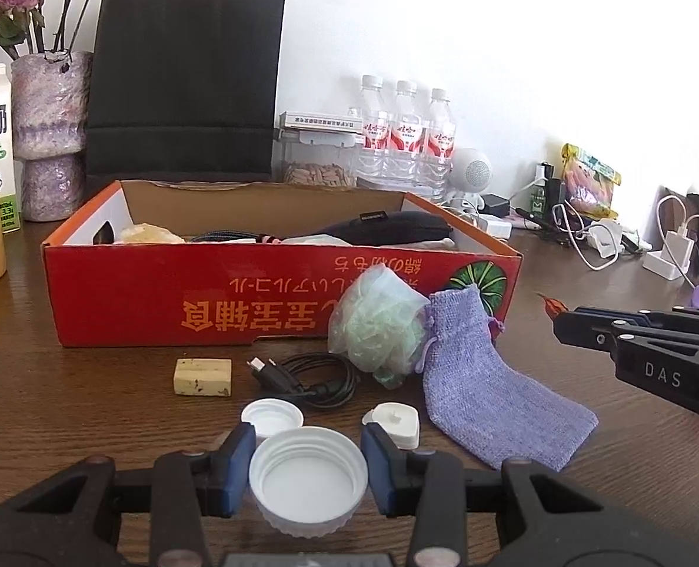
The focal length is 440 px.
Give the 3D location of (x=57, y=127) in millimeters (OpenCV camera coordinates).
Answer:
(-372, -215, 455)

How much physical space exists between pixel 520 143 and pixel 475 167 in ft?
0.560

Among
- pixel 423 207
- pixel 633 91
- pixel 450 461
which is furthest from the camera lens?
pixel 633 91

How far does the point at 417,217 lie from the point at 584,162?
2.234 ft

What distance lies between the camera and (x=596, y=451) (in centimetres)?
21.7

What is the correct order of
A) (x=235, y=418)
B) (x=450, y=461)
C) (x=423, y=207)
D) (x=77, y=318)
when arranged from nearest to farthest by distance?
(x=450, y=461) < (x=235, y=418) < (x=77, y=318) < (x=423, y=207)

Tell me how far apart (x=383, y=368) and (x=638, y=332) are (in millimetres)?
139

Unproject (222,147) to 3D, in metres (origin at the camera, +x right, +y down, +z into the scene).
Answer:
(-0.165, -0.184, 0.546)

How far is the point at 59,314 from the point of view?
0.747 feet

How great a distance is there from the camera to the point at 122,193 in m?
0.408

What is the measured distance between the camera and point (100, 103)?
47.3 cm

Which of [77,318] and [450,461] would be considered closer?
[450,461]

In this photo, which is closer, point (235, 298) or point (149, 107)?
point (235, 298)

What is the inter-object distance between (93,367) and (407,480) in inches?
8.48

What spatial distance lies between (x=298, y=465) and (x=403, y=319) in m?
0.113

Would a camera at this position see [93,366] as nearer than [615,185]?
Yes

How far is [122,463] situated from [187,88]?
49.1 centimetres

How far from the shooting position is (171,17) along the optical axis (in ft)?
1.527

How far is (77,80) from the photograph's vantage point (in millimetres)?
456

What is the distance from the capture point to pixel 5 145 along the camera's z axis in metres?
0.410

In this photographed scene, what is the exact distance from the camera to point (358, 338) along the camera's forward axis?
231 millimetres

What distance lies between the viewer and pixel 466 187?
0.747 m

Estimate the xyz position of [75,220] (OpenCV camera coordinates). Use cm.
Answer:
(-19.2, -4.9, 26.5)
